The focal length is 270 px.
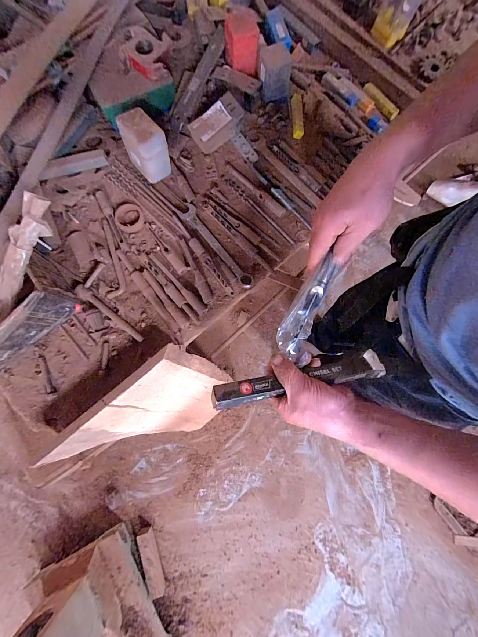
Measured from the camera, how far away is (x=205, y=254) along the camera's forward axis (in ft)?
1.660

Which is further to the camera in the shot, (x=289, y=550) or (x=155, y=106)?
(x=289, y=550)

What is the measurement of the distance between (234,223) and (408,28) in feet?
1.768

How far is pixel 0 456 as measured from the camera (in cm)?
113.0

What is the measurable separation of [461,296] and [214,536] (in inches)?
50.09

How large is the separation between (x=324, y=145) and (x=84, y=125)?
50.7 cm

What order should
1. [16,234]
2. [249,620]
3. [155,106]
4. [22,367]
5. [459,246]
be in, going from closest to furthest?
[459,246] < [16,234] < [22,367] < [155,106] < [249,620]

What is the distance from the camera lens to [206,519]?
1.104 metres

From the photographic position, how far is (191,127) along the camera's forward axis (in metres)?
0.517

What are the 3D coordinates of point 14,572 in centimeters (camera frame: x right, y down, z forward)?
(-88.4, 100.4, 105.3)

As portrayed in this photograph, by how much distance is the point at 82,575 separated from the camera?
0.940 meters

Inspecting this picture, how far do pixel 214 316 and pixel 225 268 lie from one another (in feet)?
0.310

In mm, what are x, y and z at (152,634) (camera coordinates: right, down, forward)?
(-311, 1132, 956)

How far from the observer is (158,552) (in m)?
1.067

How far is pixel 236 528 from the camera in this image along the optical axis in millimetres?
1104

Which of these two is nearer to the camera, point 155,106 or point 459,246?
point 459,246

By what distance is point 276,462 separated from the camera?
3.783 ft

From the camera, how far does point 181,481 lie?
1.127 metres

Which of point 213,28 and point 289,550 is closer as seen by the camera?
point 213,28

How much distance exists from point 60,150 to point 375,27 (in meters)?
0.692

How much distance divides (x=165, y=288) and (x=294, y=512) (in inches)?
44.36

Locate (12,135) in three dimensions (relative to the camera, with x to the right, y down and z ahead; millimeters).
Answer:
(-421, -341, 497)

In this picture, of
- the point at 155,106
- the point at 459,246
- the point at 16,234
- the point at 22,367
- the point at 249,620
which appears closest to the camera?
the point at 459,246
